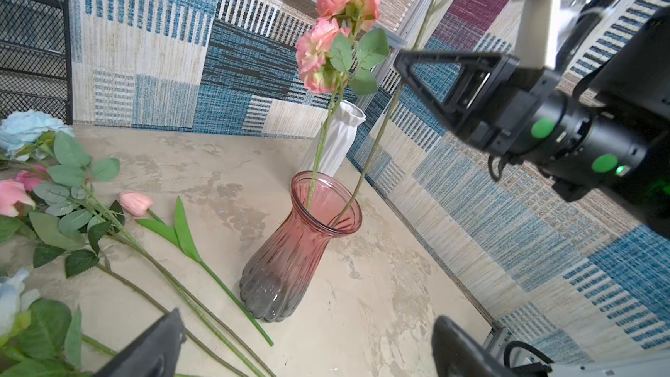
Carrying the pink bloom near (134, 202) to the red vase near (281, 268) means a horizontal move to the right in the frame.
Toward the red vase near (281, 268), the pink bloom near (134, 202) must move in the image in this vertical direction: down.
